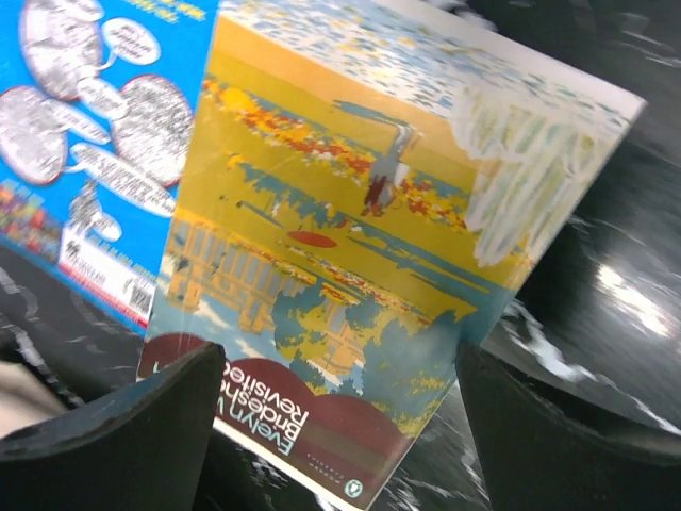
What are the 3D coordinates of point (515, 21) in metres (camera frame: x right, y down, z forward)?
(0.053, -0.075, 0.129)

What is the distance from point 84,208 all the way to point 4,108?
59mm

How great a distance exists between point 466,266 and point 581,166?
4.3 centimetres

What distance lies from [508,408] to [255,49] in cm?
12.8

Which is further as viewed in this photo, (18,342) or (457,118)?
(18,342)

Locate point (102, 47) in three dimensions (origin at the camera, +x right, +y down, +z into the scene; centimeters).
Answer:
(-9.6, -8.4, 16.2)

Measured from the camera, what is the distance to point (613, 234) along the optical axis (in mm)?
139

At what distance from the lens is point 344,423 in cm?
16.2

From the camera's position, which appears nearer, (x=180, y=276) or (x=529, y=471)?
(x=529, y=471)

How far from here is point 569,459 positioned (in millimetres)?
78

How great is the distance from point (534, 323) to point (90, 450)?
0.145m

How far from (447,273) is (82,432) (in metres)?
0.104

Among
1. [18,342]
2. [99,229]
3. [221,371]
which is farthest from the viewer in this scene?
[18,342]

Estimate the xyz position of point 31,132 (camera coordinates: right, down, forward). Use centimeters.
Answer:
(-14.5, -5.9, 19.1)

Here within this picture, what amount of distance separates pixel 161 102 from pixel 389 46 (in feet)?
0.306

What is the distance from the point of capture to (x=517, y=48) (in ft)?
0.376

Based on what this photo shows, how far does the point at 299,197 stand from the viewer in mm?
141

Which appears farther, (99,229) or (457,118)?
(99,229)

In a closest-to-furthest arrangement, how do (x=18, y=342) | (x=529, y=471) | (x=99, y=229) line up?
(x=529, y=471), (x=99, y=229), (x=18, y=342)

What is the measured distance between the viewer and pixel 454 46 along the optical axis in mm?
118

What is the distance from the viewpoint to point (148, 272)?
0.626 ft

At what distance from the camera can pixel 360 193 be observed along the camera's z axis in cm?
13.4

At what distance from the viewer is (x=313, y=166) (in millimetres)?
136
